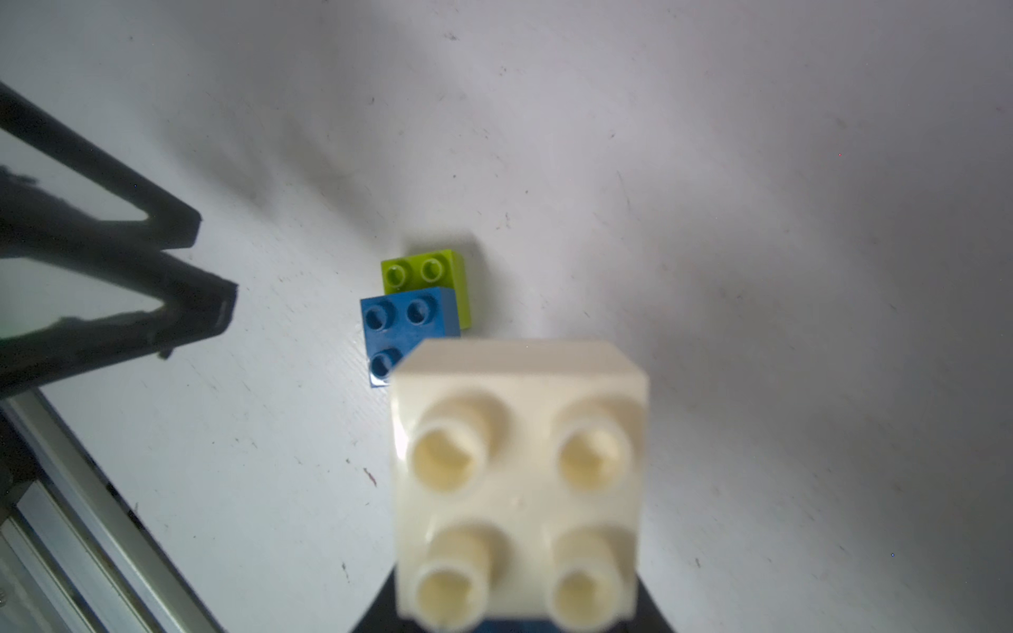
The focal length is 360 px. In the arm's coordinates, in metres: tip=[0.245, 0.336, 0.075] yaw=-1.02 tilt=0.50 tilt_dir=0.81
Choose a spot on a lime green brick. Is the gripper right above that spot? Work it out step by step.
Lime green brick: at (430, 269)
Going straight down, the gripper lands at: (529, 436)
Gap right in the picture ≈ -0.039 m
Gap up in the picture ≈ 0.068 m
Picture right, in the arm's axes = (cos(yaw), sin(yaw)) = (cos(-1.02), sin(-1.02)) = (0.523, -0.852)
Picture up, in the arm's axes = (-sin(yaw), cos(yaw)) = (0.852, 0.523)
Move = gap right × picture right + gap up × picture up = -0.039 × (0.523, -0.852) + 0.068 × (0.852, 0.523) = (0.038, 0.069) m
Goal = tip + move = (0.245, 0.336) + (0.038, 0.069) = (0.283, 0.405) m
Distance to move = √(0.038² + 0.069²) = 0.079 m
Lined up (within 0.02 m)? 0.079 ≥ 0.02, so no
